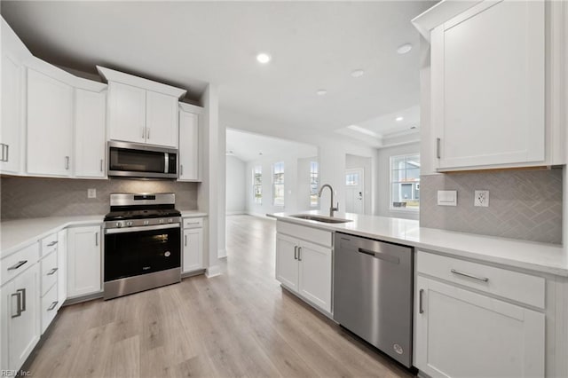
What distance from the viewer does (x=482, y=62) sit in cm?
132

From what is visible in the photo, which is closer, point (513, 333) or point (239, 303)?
point (513, 333)

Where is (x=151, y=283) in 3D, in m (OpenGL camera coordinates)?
(-1.61, -1.14, -2.61)

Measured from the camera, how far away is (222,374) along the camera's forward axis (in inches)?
56.2

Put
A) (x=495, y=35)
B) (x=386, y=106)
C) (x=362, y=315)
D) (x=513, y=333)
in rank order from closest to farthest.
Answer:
(x=513, y=333)
(x=495, y=35)
(x=362, y=315)
(x=386, y=106)

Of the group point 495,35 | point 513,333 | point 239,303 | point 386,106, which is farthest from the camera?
point 386,106

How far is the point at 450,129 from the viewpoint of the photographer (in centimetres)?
146

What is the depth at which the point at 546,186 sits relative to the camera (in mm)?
1341

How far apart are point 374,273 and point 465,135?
3.63 feet

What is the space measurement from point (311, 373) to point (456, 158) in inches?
68.0

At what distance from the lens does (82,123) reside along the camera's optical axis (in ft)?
7.97

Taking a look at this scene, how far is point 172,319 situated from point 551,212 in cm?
297

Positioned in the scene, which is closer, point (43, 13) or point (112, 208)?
point (43, 13)

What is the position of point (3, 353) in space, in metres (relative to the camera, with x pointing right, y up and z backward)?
(-1.53, -0.90, -1.17)

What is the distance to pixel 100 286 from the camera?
2.36 meters

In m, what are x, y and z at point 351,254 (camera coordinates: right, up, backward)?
(0.54, -0.52, -1.72)

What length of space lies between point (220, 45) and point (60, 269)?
268 cm

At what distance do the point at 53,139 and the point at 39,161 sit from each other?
10.8 inches

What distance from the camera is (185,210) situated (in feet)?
11.0

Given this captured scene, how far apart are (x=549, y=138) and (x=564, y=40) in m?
0.50

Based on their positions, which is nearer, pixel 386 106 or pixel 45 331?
pixel 45 331

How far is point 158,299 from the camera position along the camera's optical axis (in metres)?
2.39

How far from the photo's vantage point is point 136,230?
2512 mm
